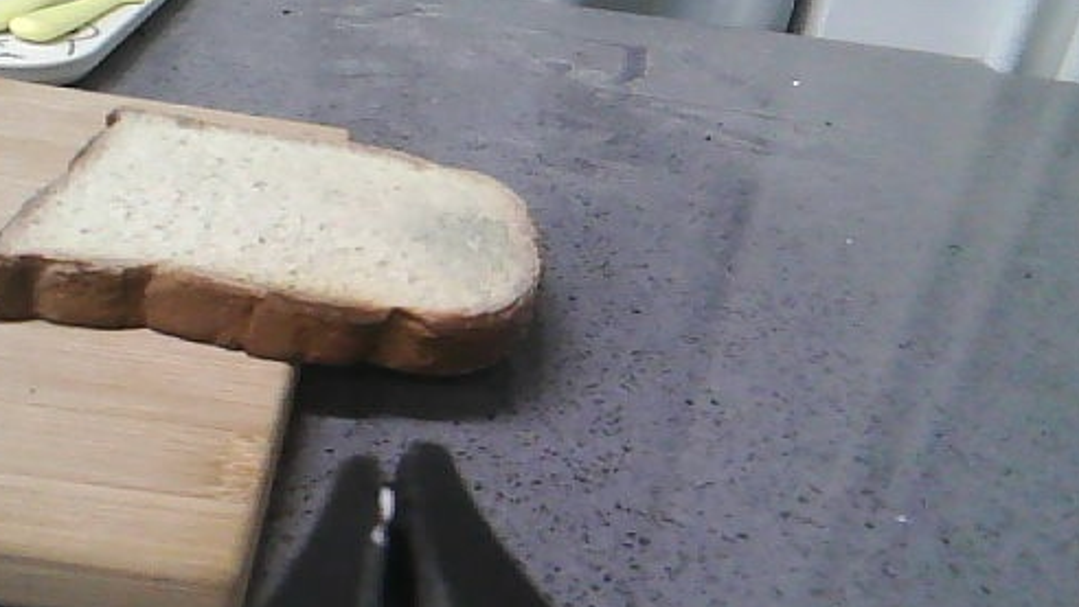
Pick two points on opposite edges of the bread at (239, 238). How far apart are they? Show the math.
Physical size ≈ 13.4 cm
Endpoints: (22, 208), (537, 280)
Size in pixels = sqrt((537 - 22)^2 + (280 - 208)^2) = 520 px
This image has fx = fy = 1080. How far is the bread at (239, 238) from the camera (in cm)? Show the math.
Depth = focal length * physical size / size in pixels = 1080 * 13.4 / 520 = 27.8 cm
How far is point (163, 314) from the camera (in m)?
0.261
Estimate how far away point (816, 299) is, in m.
0.366
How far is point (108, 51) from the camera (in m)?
0.477
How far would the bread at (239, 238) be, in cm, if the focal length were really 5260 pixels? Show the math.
Depth = focal length * physical size / size in pixels = 5260 * 13.4 / 520 = 135.5 cm
